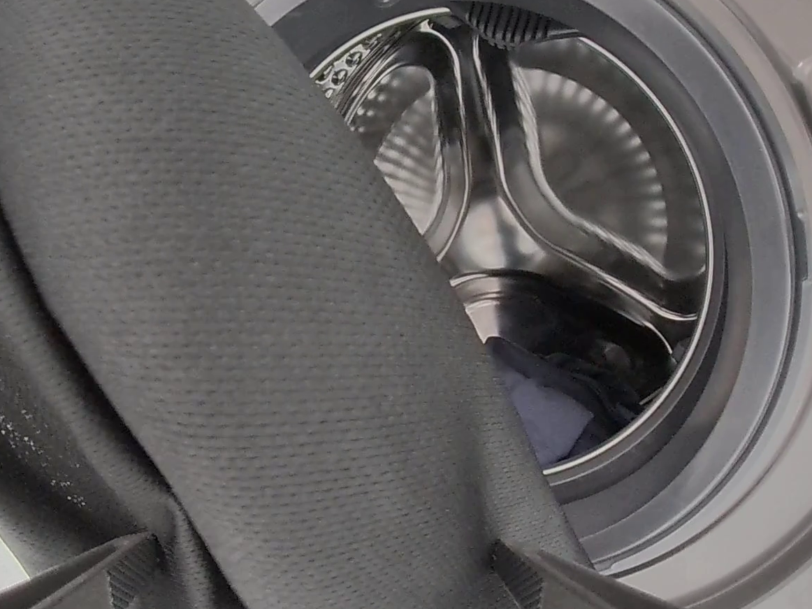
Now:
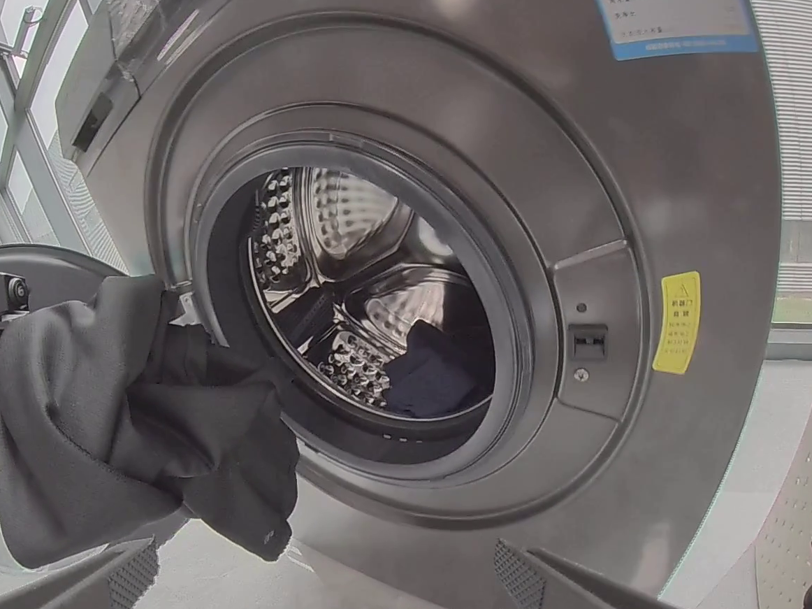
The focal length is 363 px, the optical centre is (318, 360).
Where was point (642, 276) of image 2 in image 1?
moved
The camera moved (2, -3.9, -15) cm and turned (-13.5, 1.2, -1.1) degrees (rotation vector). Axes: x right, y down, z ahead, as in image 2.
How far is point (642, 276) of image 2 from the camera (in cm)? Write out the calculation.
In image 1: it moved, so can't triangulate
Estimated depth ≈ 13.1 cm
